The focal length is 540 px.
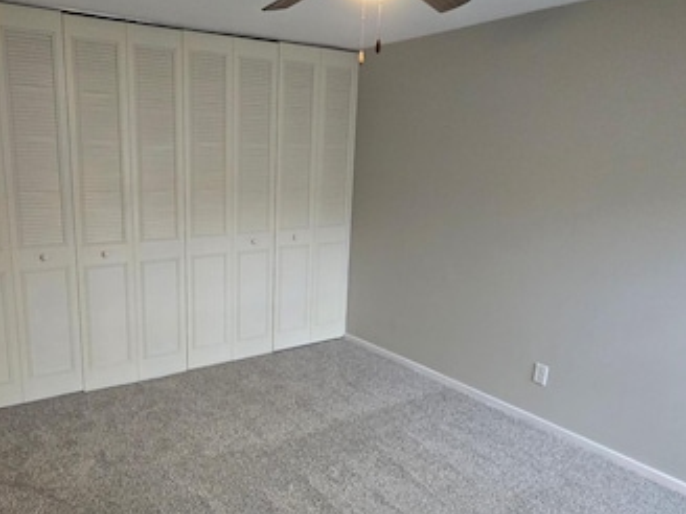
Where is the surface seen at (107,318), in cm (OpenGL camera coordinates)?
(-157, -41, -339)

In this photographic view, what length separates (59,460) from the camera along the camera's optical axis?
2562mm

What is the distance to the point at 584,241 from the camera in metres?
3.14

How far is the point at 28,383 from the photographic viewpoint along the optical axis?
311cm

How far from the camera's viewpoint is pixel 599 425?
314 cm

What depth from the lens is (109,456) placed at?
2648 mm

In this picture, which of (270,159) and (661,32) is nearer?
(661,32)

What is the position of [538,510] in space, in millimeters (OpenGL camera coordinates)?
(870, -1172, -2575)

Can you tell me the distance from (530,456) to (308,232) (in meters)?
2.23

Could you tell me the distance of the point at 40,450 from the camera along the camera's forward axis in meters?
2.64

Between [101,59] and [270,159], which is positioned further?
[270,159]

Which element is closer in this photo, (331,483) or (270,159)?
(331,483)

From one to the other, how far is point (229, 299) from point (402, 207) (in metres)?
1.47

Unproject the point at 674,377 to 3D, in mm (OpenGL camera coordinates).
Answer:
(1586, -598, -2859)

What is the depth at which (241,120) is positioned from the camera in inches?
148

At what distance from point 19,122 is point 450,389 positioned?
3.20m

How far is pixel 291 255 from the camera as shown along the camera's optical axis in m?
4.28

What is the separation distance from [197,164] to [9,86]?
1.20 m

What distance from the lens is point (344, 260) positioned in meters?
4.63

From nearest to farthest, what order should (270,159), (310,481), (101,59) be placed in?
1. (310,481)
2. (101,59)
3. (270,159)

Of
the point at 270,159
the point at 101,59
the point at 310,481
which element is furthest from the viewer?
the point at 270,159

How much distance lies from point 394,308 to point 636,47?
2243 mm

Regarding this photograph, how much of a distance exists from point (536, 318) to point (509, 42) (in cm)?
162
